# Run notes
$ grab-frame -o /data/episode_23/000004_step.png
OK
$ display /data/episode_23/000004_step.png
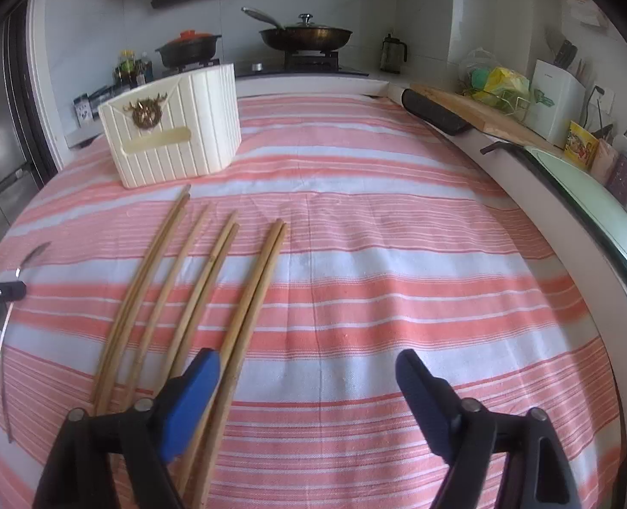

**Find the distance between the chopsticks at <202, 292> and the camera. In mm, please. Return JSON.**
{"answer_mm": 165}

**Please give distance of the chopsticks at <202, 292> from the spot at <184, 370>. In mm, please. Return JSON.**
{"answer_mm": 55}

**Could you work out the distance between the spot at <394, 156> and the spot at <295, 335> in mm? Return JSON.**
{"answer_mm": 278}

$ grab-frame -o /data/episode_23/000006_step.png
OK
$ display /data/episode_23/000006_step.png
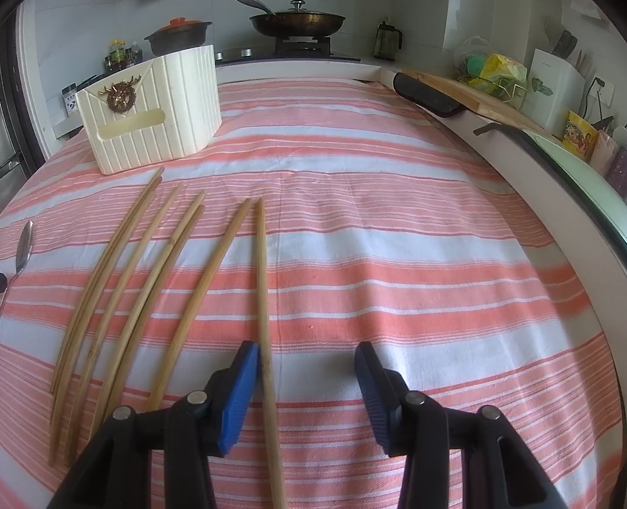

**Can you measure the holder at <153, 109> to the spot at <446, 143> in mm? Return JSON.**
{"answer_mm": 374}

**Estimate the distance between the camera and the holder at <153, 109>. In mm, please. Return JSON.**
{"answer_mm": 208}

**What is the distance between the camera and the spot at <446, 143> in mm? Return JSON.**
{"answer_mm": 321}

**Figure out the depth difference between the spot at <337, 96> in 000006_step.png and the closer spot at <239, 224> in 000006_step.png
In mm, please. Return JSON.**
{"answer_mm": 244}

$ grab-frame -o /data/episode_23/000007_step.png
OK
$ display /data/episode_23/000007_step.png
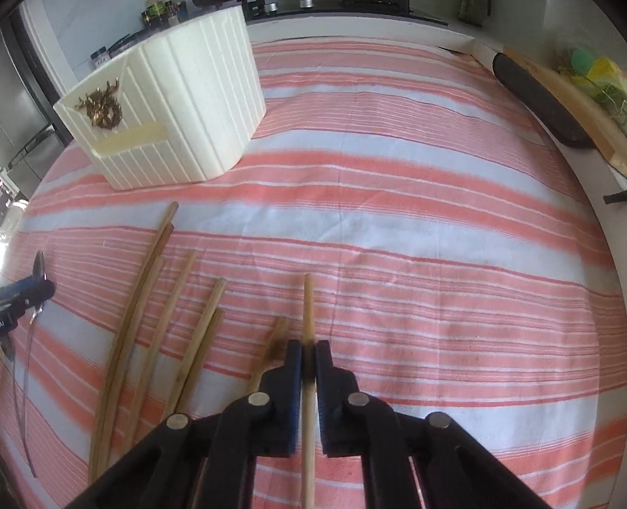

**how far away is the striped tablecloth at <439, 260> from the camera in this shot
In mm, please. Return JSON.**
{"answer_mm": 143}

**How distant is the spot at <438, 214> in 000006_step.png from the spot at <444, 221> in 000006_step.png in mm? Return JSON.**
{"answer_mm": 8}

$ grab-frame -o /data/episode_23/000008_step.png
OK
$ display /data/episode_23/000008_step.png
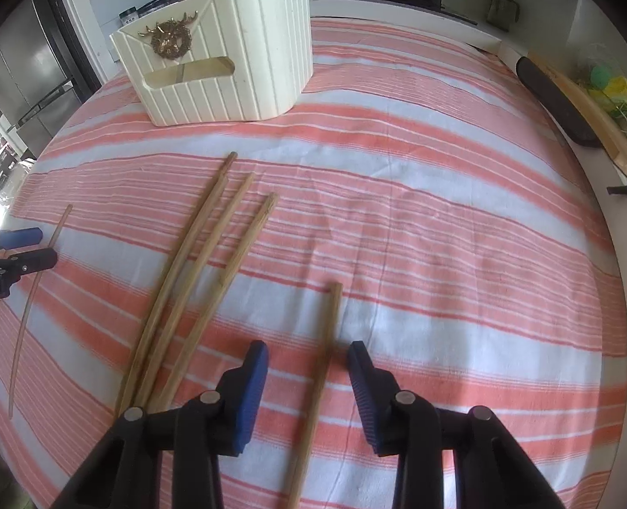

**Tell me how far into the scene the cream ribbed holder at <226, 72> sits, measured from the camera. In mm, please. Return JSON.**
{"answer_mm": 161}

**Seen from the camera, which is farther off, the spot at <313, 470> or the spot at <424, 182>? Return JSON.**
{"answer": "spot at <424, 182>"}

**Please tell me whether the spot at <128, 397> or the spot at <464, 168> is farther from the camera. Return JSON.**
{"answer": "spot at <464, 168>"}

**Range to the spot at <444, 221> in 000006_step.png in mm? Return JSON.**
{"answer_mm": 194}

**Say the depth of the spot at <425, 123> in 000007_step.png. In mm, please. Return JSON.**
{"answer_mm": 210}

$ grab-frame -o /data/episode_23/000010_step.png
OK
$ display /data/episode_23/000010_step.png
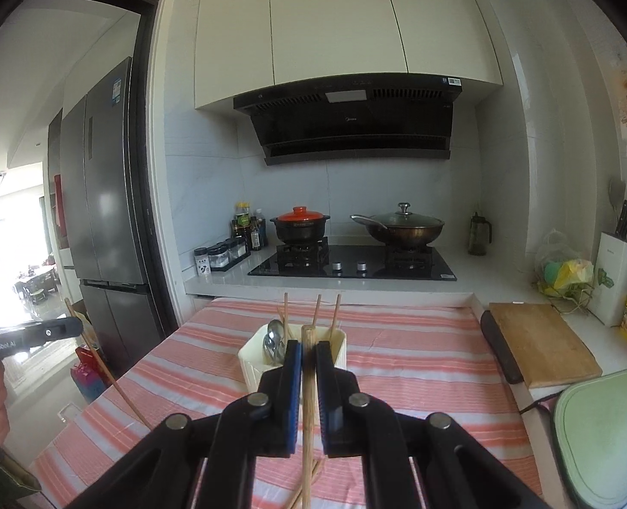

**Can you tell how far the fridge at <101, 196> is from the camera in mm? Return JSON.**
{"answer_mm": 901}

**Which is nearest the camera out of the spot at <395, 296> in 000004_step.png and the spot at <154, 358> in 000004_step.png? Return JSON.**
{"answer": "spot at <154, 358> in 000004_step.png"}

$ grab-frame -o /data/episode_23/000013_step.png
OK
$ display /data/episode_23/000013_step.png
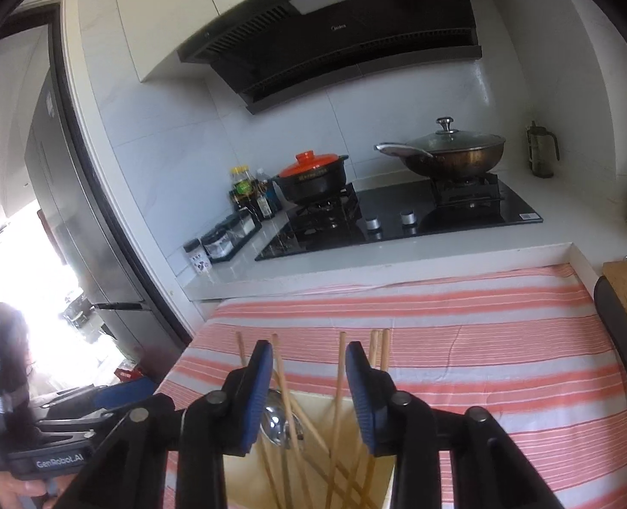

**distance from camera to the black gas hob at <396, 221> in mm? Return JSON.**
{"answer_mm": 639}

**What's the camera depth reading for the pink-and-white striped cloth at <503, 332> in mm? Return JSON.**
{"answer_mm": 315}

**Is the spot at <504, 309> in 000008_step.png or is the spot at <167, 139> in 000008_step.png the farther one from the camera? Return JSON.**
{"answer": "spot at <167, 139> in 000008_step.png"}

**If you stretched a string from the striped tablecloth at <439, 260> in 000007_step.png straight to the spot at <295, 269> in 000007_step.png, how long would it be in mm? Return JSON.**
{"answer_mm": 85}

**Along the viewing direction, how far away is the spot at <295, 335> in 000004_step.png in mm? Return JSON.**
{"answer_mm": 149}

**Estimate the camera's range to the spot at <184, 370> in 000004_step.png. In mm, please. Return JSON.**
{"answer_mm": 130}

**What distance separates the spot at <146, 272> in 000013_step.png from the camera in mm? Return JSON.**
{"answer_mm": 667}

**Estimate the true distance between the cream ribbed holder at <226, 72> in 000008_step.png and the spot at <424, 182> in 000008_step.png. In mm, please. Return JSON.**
{"answer_mm": 170}

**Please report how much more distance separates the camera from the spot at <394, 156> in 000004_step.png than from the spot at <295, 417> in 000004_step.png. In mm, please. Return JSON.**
{"answer_mm": 210}

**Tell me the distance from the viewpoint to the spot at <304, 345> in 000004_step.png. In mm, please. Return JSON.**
{"answer_mm": 144}

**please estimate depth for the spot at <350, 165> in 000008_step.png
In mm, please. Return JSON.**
{"answer_mm": 172}

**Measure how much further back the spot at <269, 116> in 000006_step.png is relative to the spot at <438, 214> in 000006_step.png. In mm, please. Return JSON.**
{"answer_mm": 132}

